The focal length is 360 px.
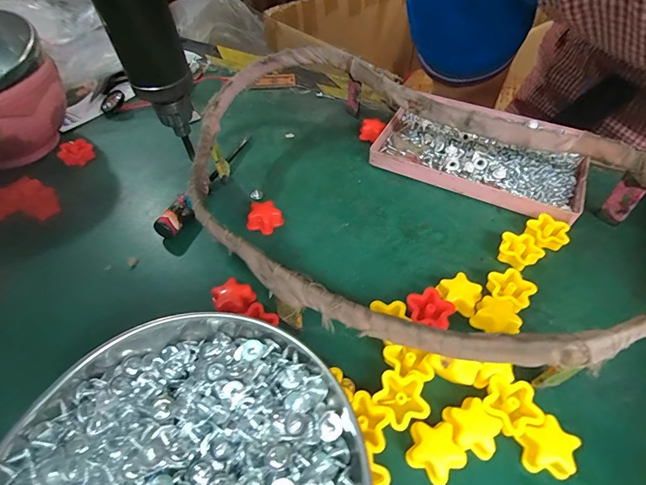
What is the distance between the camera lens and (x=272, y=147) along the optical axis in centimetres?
32.9

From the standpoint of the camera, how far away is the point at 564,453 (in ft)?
0.526

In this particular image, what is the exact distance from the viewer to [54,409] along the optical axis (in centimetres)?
14.3

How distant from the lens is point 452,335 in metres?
0.150

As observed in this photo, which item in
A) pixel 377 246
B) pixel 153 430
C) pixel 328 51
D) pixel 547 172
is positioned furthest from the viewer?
pixel 328 51

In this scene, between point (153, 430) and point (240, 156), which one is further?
point (240, 156)

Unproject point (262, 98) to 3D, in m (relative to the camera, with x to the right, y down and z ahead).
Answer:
(-0.064, -0.153, 0.379)

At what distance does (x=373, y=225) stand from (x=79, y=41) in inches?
14.76

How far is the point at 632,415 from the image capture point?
18.1 centimetres

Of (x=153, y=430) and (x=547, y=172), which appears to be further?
(x=547, y=172)

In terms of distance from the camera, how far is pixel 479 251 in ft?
0.817

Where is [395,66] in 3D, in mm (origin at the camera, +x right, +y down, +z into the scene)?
(320, -774, 1569)

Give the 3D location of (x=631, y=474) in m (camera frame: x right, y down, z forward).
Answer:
(0.143, 0.108, 0.166)

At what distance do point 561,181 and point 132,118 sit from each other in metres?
0.396

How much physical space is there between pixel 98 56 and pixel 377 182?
349 millimetres

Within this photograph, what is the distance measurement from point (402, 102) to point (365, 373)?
0.207m

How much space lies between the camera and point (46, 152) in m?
0.321

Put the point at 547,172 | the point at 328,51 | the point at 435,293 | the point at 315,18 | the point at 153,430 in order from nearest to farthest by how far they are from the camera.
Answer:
the point at 153,430 < the point at 435,293 < the point at 547,172 < the point at 328,51 < the point at 315,18

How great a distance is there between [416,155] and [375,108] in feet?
0.294

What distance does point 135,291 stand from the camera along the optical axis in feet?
0.773

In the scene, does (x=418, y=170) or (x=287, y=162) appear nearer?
(x=418, y=170)

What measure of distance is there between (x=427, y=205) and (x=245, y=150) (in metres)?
0.168

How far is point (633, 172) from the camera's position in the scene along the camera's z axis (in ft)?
0.759
